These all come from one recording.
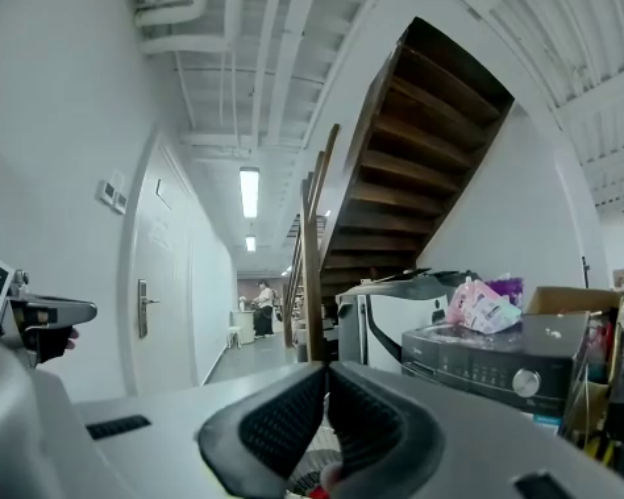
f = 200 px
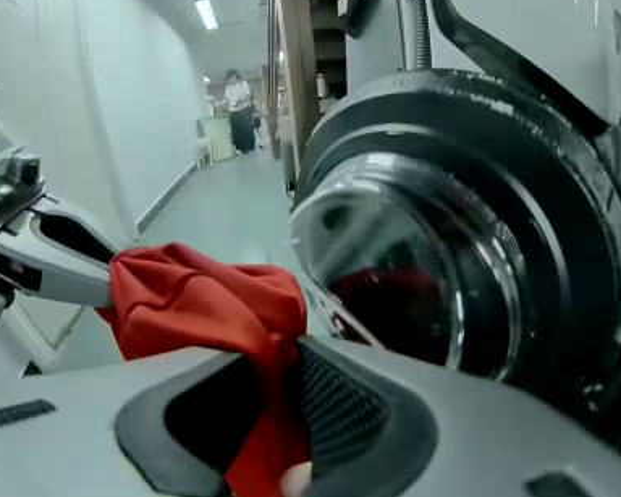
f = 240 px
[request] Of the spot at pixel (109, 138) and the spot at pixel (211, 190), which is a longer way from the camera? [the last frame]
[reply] The spot at pixel (211, 190).
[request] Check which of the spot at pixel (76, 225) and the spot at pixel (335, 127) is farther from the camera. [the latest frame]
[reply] The spot at pixel (335, 127).
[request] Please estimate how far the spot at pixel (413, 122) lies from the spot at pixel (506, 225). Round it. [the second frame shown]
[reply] 0.1 meters.
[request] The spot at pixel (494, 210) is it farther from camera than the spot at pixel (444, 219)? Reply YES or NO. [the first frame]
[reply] NO.
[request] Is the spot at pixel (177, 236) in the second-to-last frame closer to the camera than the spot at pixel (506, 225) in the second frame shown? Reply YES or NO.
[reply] NO.
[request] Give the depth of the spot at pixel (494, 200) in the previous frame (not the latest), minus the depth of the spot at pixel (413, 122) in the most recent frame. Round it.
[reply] 1.2 meters.
